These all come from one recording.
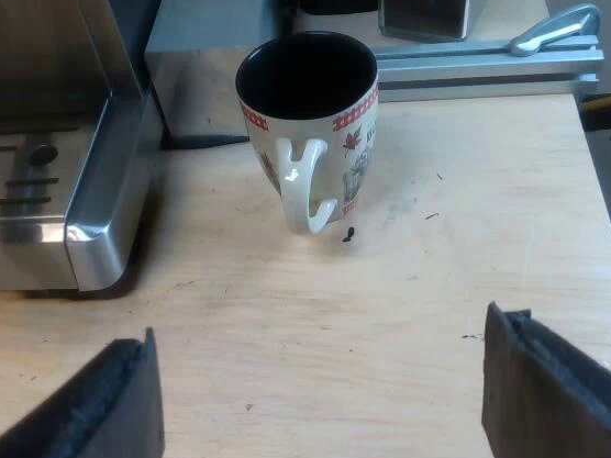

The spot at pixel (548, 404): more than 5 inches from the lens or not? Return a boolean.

false

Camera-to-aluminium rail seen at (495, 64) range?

19.7 inches

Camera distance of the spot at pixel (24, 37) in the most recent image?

17.3 inches

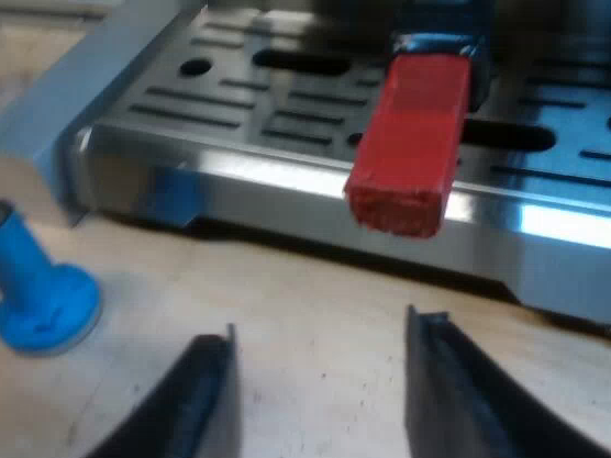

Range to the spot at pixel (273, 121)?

13.1 inches

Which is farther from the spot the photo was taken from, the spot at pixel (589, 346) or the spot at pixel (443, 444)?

the spot at pixel (589, 346)

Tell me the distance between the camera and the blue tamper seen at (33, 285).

12.2 inches

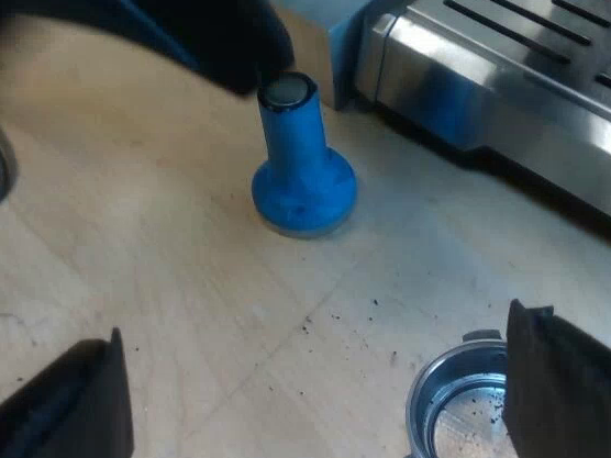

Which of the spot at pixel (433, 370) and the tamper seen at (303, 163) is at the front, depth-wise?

the spot at pixel (433, 370)

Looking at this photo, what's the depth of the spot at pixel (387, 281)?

11.8 inches

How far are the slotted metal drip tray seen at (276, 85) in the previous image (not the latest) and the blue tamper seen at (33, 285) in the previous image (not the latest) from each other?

6.2 inches

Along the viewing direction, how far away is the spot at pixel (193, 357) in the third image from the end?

15.4 inches

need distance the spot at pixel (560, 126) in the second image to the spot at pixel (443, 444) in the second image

8.9 inches

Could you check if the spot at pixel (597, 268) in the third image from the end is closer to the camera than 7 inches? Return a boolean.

false

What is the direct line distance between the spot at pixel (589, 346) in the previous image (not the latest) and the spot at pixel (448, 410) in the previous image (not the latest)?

8.2 inches

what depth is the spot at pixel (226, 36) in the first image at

18.4 inches

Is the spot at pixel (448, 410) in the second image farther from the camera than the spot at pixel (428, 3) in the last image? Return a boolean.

false

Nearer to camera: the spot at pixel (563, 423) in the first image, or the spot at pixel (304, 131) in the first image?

the spot at pixel (563, 423) in the first image

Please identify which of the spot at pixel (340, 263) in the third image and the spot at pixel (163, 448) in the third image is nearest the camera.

the spot at pixel (163, 448) in the third image

